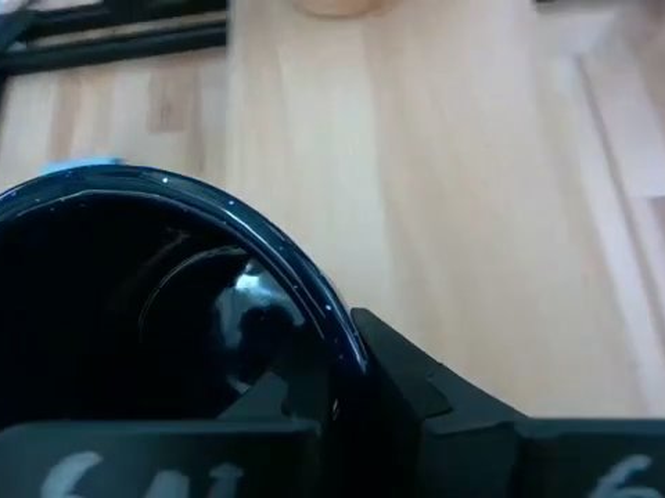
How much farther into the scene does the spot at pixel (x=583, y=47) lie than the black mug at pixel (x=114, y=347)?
301 mm
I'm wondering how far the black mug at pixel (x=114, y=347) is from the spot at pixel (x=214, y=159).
320 mm
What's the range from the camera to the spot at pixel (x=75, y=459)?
35 mm
